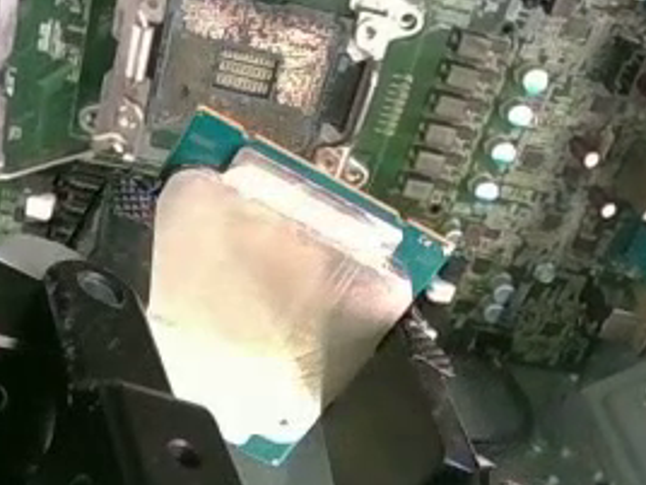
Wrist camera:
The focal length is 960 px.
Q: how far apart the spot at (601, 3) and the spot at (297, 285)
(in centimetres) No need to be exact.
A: about 22 cm
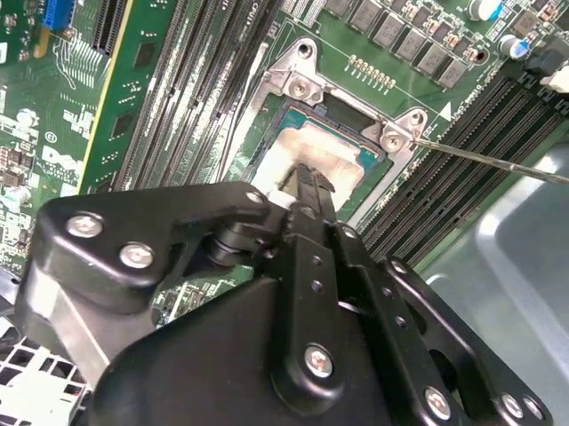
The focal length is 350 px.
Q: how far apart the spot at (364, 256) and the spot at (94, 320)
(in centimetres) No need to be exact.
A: about 8 cm
